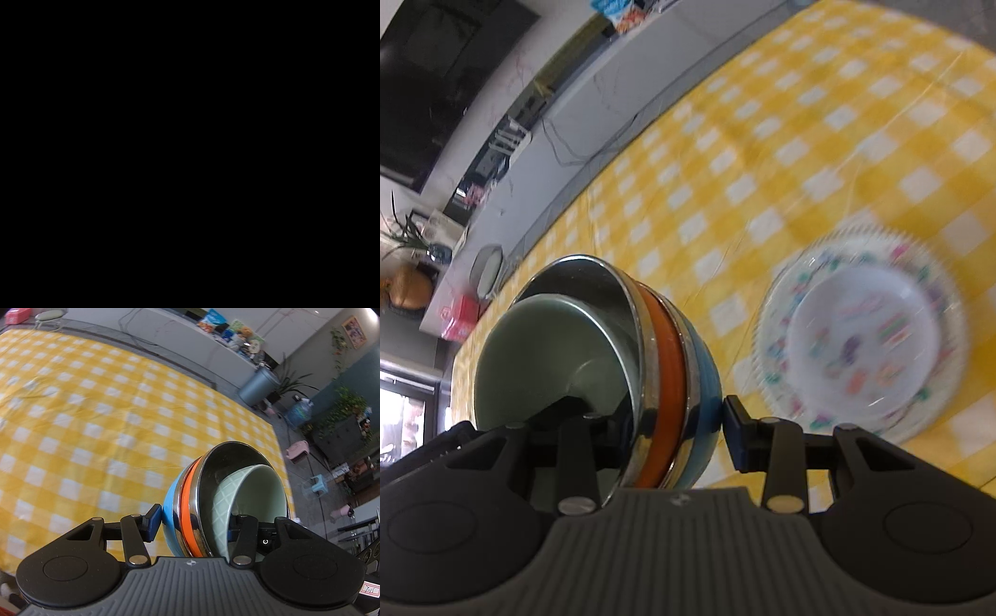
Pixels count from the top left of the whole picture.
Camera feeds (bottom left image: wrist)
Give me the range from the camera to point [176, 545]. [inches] Roughly 4.4 inches.
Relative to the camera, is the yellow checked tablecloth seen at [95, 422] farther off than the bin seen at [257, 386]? Nope.
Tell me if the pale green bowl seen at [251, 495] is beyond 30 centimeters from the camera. Nope.
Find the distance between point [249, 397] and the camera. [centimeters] Roughly 150.3 centimeters.
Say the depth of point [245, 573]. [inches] Roughly 2.0 inches.
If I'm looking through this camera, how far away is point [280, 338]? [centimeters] Roughly 127.0 centimeters.
